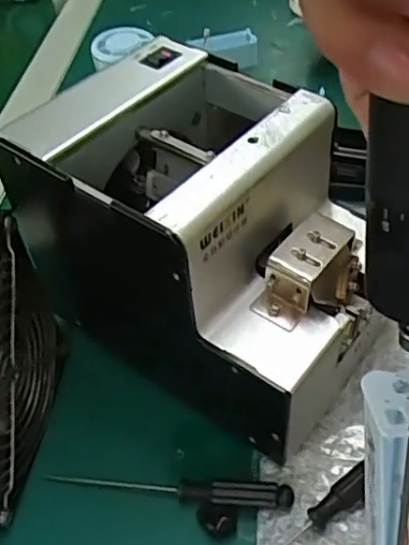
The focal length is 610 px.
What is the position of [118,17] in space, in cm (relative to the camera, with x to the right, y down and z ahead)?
(-10.1, -30.4, 73.9)

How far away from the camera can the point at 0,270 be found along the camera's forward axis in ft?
1.00

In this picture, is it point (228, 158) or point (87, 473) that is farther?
point (87, 473)

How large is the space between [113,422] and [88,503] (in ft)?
0.15

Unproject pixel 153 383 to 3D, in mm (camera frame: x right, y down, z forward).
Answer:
(-30, 66, 368)

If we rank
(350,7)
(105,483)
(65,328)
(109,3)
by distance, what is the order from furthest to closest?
(109,3), (65,328), (105,483), (350,7)

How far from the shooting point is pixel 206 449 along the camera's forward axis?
1.114ft

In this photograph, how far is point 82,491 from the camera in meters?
0.33

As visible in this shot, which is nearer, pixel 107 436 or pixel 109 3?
pixel 107 436

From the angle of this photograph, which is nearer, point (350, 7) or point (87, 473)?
point (350, 7)

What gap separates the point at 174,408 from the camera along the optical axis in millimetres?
357

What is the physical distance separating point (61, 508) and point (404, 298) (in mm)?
251

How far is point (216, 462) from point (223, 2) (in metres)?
0.59

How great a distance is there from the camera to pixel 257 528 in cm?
30.8

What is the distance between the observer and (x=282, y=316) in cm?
30.1

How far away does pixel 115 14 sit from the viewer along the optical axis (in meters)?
0.74

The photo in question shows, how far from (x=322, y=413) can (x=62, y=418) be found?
0.15 m

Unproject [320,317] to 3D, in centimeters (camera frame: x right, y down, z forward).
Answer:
(5.8, 2.2, 29.7)

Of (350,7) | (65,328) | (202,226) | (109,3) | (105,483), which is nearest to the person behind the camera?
(350,7)

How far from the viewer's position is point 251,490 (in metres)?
0.31

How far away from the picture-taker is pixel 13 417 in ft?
1.05

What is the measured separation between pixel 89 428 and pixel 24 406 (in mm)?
44

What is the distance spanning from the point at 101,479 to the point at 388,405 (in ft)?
0.65
